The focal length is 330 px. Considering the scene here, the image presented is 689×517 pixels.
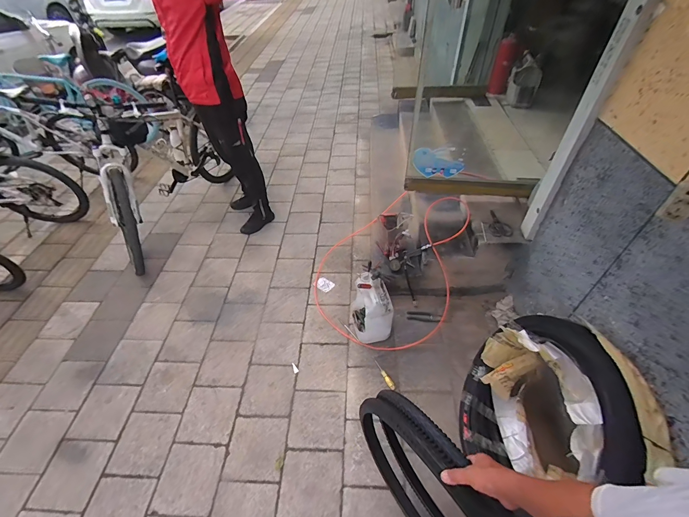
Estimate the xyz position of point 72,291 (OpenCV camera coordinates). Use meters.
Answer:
(-1.669, 0.200, 2.002)

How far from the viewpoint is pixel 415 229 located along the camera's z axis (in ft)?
6.17

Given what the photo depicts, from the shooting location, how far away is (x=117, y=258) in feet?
6.85

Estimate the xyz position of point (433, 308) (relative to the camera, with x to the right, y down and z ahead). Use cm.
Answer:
(49.3, 27.6, 180.7)

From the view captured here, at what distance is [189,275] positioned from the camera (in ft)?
6.73

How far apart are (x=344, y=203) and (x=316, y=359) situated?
1288 mm

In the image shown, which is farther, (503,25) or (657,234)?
(503,25)

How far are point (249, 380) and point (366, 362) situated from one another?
586 millimetres

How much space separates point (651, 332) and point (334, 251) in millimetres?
1574

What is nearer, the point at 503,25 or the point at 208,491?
the point at 208,491

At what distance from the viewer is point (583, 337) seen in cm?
102.4

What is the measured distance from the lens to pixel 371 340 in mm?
1633

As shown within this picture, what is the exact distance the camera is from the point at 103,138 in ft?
5.51

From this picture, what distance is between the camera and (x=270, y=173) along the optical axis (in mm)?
2796

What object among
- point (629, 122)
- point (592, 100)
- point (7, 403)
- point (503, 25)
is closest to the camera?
point (629, 122)

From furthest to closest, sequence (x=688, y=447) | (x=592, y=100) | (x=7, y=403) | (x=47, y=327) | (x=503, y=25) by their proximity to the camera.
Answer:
(x=503, y=25) → (x=47, y=327) → (x=7, y=403) → (x=592, y=100) → (x=688, y=447)

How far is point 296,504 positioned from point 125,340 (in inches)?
47.86

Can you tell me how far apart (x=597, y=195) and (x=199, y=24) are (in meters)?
1.79

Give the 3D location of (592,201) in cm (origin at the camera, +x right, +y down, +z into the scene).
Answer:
(87.3, -19.9, 114.5)

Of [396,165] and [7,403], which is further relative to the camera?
[396,165]

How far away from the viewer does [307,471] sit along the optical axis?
1.34 metres

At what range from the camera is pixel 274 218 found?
2386 millimetres

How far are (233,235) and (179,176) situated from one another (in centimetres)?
57.1
